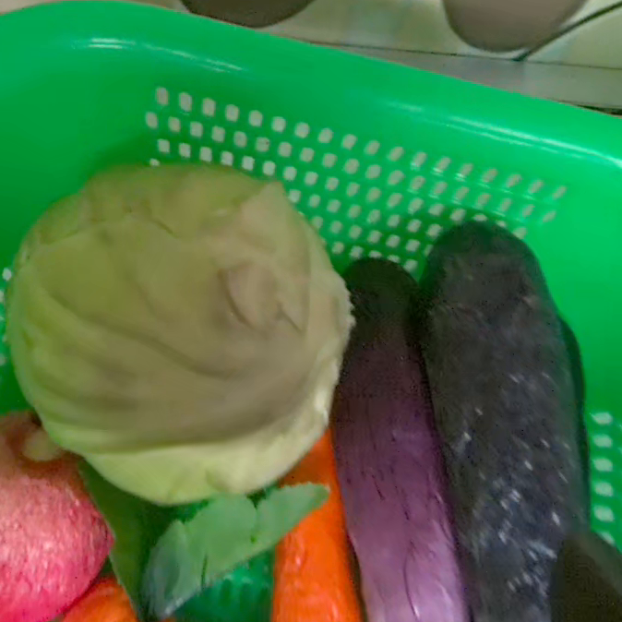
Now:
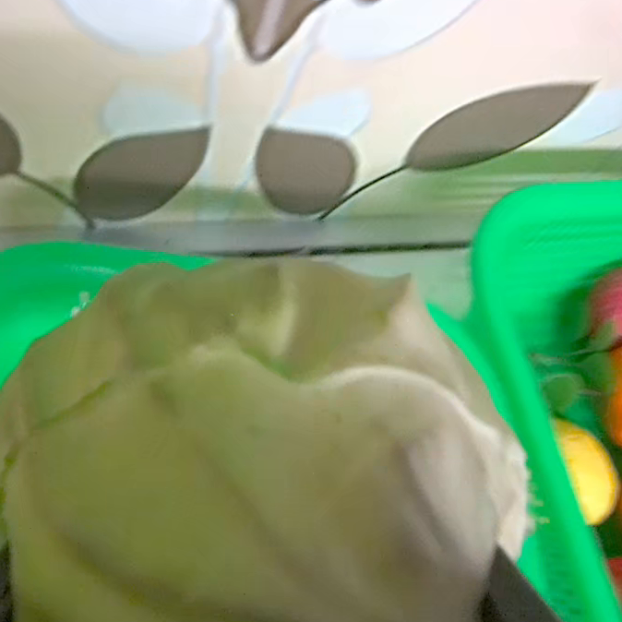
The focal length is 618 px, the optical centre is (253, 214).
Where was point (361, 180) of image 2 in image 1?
[598, 1]
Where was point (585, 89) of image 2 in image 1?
out of view
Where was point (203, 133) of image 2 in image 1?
out of view
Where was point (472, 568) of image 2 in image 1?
moved
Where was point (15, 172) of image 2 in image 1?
out of view
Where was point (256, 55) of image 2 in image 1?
out of view
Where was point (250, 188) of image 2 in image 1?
out of view
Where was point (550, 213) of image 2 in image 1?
out of view
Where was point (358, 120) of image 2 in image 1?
out of view
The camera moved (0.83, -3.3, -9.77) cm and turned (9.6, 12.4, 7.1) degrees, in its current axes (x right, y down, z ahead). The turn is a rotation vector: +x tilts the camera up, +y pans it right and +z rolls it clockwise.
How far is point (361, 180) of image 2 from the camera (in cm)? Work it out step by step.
In image 1: (598, 1)
Lens distortion: small, but non-square pixels can throw off triangulation
Depth by eye ≈ 41.1 cm
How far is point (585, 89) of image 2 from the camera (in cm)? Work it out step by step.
In image 1: out of view, so can't triangulate
Depth by eye ≈ 37.4 cm
